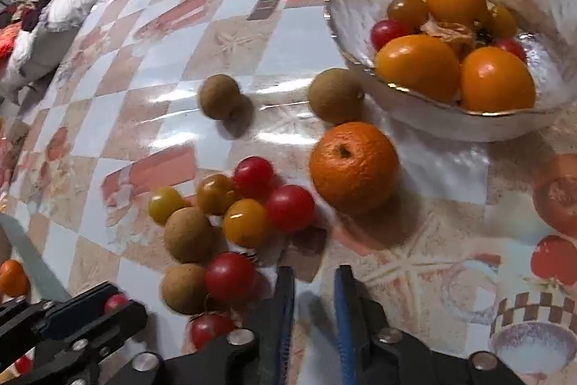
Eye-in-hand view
On the horizontal interval spanning the centers of the large orange near (352, 164) and the darker red tomato near (230, 274), which end, left or right, is the darker red tomato near (230, 274) at?
Options: right | left
left
Does a band rising from the image's bottom edge touch the darker red tomato near (230, 274) before it touches the large orange near (352, 164)?
Options: yes | no
yes
If this photo were flipped horizontally, left to right, would the darker red tomato near (230, 274) be on the left or right side of the large orange near (352, 164)?
Options: left | right
right
In a y-up frame laid over the photo, is the y component of the offset vector from the large orange near (352, 164) toward the darker red tomato near (230, 274) negative or positive?
Options: negative | positive
negative
